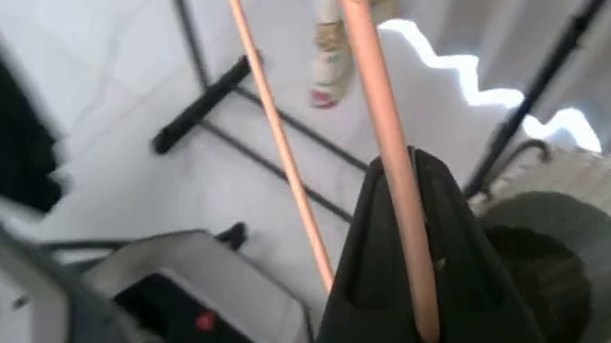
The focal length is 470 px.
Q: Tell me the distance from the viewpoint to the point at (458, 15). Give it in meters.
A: 1.22 m
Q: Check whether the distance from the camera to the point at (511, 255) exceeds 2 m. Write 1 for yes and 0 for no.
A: 0
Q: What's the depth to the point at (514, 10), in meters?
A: 1.09 m
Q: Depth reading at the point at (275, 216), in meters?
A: 1.14 m
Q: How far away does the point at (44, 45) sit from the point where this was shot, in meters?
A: 1.33 m
